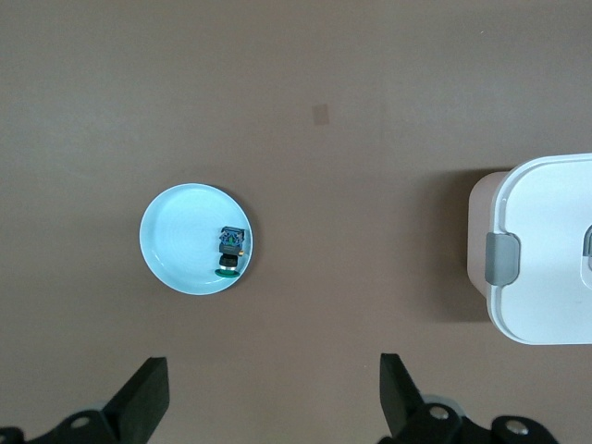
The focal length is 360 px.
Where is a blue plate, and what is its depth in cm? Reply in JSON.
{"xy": [183, 221], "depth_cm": 58.8}
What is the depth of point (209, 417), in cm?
65.3
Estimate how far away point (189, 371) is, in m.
0.638
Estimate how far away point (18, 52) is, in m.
0.553
